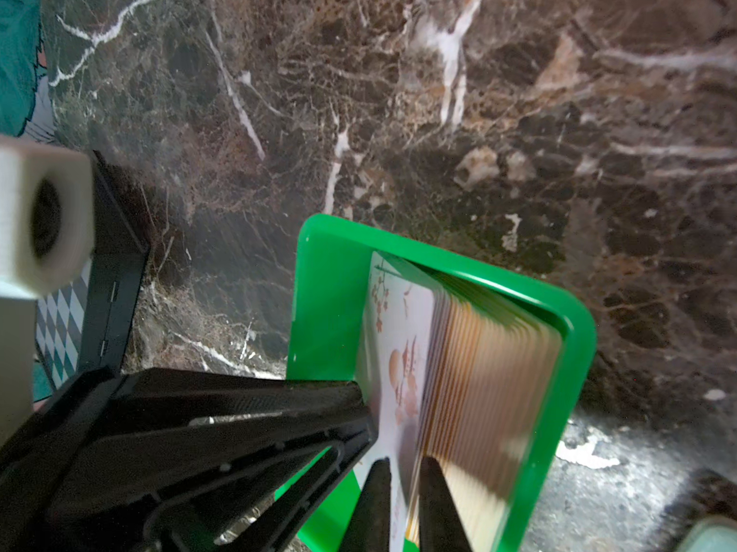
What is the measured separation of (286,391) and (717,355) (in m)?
0.136

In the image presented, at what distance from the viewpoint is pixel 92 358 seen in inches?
13.38

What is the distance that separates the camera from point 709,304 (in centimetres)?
8.1

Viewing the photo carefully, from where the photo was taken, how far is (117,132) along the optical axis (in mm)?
304

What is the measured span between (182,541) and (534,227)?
13.8 centimetres

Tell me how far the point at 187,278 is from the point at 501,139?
0.241 m

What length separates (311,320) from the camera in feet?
0.431

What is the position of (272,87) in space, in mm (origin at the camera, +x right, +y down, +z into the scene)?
(-49, -92, 181)

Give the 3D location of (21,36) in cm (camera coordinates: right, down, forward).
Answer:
(-37.1, -24.2, 40.6)

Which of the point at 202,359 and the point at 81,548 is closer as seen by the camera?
the point at 81,548

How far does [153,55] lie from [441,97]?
0.233 m

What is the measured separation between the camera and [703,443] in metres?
0.083

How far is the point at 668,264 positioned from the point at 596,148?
1.52 inches

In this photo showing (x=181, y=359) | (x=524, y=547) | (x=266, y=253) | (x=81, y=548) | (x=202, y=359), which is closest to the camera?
(x=81, y=548)

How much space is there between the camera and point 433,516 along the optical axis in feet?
0.213

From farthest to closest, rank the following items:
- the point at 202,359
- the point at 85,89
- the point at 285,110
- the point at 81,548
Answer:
the point at 85,89 → the point at 202,359 → the point at 285,110 → the point at 81,548

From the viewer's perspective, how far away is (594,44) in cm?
9.3

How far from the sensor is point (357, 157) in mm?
152

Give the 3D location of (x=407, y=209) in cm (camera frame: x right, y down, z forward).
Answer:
(1.7, -2.6, 13.8)

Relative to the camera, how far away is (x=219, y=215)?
226 mm

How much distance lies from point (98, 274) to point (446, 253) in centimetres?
30.5

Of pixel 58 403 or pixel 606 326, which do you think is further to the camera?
pixel 58 403

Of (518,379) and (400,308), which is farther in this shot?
(400,308)
